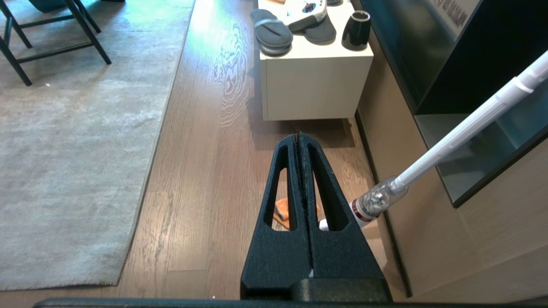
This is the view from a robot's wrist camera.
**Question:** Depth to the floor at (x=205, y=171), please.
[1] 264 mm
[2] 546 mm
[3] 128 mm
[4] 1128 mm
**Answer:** [4] 1128 mm

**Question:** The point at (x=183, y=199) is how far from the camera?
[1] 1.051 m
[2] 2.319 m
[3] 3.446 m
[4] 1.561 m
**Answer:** [1] 1.051 m

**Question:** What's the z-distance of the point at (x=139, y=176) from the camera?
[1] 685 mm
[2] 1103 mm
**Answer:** [2] 1103 mm

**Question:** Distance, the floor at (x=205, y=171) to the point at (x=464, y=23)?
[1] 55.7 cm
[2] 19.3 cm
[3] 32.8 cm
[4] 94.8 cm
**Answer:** [4] 94.8 cm

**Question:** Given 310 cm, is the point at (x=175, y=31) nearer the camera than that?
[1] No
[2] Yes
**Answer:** [2] Yes

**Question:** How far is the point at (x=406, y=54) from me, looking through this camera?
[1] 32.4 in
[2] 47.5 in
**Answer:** [1] 32.4 in

